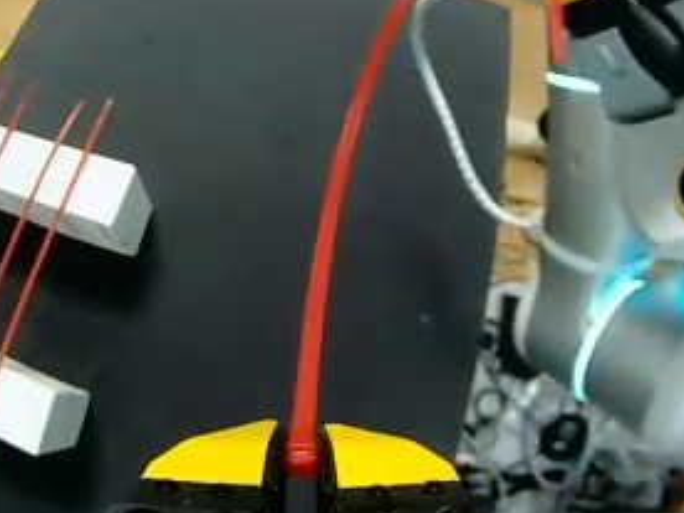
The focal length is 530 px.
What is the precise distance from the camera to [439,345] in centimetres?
57.6

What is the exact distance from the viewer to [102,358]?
50.5 cm

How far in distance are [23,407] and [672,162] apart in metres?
0.481

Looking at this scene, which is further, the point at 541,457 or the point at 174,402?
the point at 541,457

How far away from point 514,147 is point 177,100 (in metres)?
1.250

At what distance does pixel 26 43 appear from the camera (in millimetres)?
578

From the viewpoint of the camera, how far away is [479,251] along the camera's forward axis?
2.020ft

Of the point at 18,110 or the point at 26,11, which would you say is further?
the point at 26,11

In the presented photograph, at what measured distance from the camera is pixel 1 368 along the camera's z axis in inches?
15.07

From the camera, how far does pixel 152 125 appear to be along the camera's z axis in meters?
0.582

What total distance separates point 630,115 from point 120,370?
0.503 metres

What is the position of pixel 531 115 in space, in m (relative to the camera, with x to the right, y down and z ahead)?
(0.639, -0.458, 1.630)

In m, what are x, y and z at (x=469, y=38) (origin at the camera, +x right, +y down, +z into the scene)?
(0.191, -0.314, 0.706)

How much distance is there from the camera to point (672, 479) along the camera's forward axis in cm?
119.6

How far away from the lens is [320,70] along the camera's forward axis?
0.643 m

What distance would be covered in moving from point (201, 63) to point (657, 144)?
1.848 ft

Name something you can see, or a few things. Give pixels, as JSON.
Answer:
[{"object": "red tape", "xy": [340, 172]}]

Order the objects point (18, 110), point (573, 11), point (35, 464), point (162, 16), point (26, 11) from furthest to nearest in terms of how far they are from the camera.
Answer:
1. point (26, 11)
2. point (162, 16)
3. point (18, 110)
4. point (35, 464)
5. point (573, 11)
